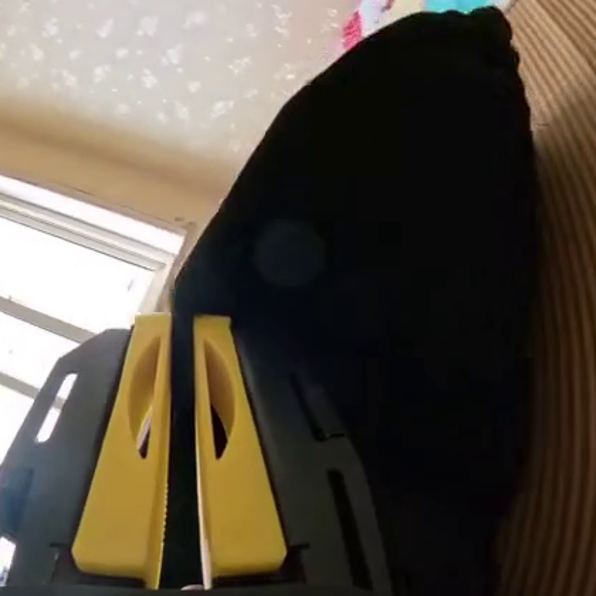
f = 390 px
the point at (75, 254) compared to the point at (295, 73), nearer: point at (295, 73)
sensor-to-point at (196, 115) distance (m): 1.5
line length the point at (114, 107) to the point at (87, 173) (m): 0.4
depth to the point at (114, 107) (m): 1.4
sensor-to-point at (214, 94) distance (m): 1.4
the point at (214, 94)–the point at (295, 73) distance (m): 0.3
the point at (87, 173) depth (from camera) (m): 1.6
